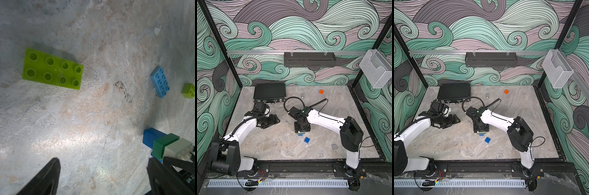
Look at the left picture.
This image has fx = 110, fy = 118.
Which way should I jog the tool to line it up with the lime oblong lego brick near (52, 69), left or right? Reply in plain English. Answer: From what I can see, left.
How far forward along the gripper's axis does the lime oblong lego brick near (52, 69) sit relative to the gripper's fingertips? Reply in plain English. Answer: 67mm along the approach axis.
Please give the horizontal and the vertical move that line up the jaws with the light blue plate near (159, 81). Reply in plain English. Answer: Shift it 123mm right and 12mm up.
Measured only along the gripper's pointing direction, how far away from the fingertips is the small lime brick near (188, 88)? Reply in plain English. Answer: It's 226mm.
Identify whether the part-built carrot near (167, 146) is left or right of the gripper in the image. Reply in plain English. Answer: Right, as far as I can tell.
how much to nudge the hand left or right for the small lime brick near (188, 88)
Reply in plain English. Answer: Estimate: 240mm right.
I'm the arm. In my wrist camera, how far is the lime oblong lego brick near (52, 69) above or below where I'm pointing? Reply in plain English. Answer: 60mm up in the tool frame.
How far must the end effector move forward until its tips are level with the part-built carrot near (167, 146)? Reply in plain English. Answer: It's 82mm.
